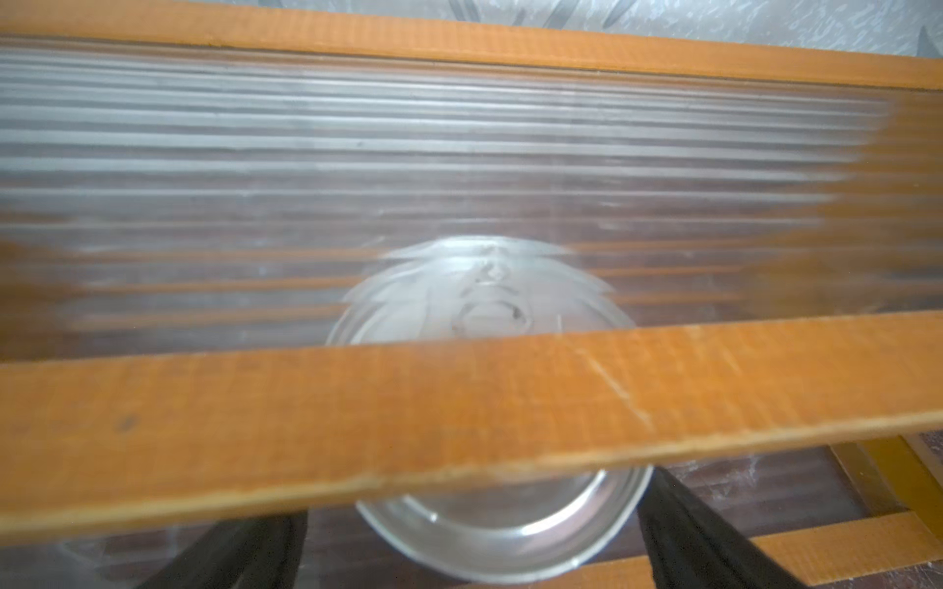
How far away from the fingertips is the silver tin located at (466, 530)?
About 3.6 centimeters.
